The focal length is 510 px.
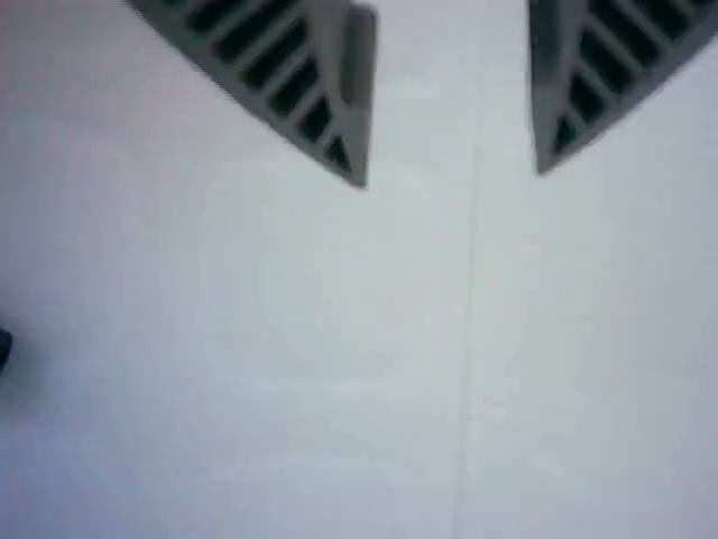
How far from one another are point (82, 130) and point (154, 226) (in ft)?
0.199

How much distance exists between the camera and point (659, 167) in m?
0.246

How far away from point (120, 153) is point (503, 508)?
25.1cm

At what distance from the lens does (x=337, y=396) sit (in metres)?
0.244

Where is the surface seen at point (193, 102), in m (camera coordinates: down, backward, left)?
(-0.080, -0.255, 0.076)

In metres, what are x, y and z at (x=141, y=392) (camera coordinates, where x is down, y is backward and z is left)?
(0.062, -0.247, 0.099)

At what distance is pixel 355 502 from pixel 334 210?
139 millimetres

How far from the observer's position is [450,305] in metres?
0.245

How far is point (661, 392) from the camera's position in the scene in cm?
23.9

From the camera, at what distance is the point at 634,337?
0.792 ft

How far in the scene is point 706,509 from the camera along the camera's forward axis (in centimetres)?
23.5

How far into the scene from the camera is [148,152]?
0.254m

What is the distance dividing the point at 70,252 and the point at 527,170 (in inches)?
8.94

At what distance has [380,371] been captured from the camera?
0.801 ft

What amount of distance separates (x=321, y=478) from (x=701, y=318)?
0.195 meters

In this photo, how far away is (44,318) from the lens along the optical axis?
0.821 feet

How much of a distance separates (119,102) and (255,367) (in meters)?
0.148

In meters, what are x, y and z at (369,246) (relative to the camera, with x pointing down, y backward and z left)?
(-0.008, -0.248, -0.011)
